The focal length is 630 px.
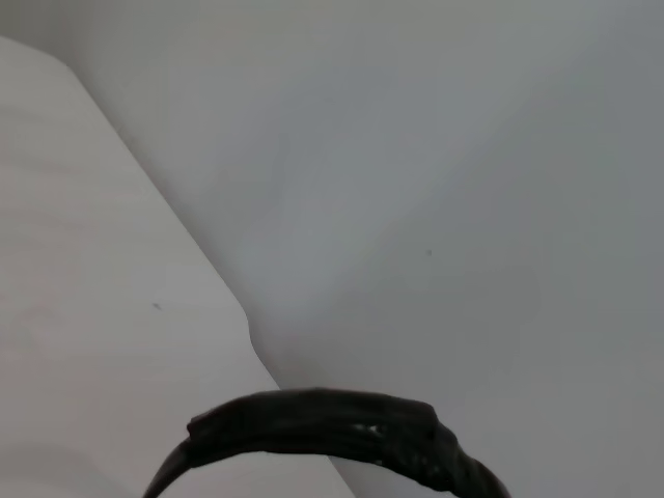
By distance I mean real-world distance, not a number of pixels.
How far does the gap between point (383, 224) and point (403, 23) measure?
149 mm

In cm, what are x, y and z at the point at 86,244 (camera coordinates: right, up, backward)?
(-17.7, 0.4, -44.3)

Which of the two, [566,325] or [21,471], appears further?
[566,325]

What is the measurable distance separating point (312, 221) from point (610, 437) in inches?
10.26

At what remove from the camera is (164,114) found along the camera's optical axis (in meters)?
0.597

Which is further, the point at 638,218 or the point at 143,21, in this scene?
the point at 143,21

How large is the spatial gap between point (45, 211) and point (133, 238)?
69mm

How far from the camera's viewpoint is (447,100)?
0.447 metres

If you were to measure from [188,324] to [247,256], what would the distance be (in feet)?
0.340

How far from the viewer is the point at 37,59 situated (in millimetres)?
636

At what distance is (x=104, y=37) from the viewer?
645 millimetres

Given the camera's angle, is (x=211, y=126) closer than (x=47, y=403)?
No

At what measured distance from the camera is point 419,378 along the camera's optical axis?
17.89 inches

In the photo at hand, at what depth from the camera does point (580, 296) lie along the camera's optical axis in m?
0.397

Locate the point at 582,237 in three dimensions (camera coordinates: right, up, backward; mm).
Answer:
(153, 8, -398)

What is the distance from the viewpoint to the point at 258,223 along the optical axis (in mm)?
535

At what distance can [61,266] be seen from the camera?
407 millimetres
